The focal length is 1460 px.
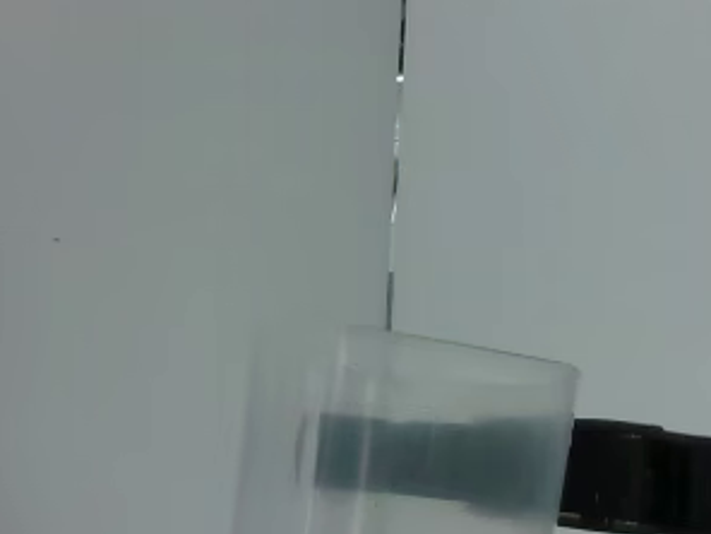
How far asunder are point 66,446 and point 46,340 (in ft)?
0.18

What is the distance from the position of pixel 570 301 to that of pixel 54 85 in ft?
1.19

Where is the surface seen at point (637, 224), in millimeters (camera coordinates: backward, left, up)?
(-887, -164, 24)

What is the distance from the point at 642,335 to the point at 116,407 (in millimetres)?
323

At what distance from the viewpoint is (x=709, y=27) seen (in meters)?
0.87

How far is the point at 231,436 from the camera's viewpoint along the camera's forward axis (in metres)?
0.82

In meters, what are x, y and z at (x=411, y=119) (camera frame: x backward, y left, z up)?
(-0.968, -0.036, 0.097)

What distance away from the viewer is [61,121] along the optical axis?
0.70m

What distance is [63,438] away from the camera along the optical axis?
2.318 feet

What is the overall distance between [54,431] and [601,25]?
42.1cm

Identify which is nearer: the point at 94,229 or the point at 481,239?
the point at 94,229

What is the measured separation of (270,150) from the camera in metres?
0.85

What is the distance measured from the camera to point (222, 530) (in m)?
0.81

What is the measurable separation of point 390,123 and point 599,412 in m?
0.23

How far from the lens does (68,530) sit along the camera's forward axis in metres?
0.71

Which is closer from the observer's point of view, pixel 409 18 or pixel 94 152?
pixel 94 152

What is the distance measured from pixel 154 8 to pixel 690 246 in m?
0.34

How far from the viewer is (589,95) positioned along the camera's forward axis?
906mm

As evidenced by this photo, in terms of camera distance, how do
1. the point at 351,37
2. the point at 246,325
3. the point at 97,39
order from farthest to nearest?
the point at 351,37
the point at 246,325
the point at 97,39

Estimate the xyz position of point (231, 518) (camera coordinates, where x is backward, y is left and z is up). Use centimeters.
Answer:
(-82.2, 6.9, -14.2)

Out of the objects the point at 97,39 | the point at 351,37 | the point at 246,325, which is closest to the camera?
the point at 97,39

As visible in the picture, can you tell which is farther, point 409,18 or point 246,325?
point 409,18

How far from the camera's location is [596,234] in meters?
0.90
